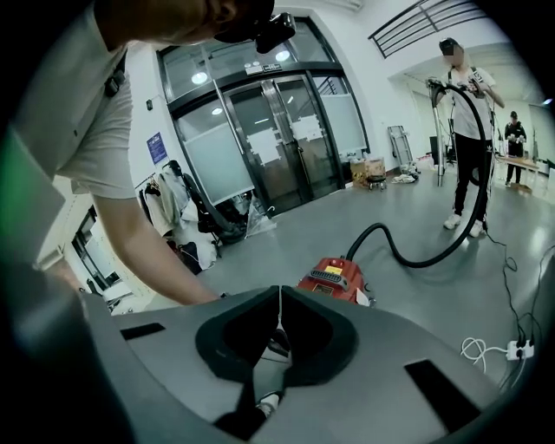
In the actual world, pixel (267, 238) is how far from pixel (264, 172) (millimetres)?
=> Around 1165 mm.
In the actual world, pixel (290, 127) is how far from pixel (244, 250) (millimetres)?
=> Around 2179 mm.
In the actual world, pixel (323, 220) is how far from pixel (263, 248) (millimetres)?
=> Around 884 mm.
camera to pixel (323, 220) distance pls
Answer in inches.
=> Pixel (323, 220) sits about 67.6 in away.
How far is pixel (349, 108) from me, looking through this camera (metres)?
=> Somewhere near 2.055 m.
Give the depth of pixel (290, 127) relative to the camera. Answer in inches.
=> Around 79.1 in.
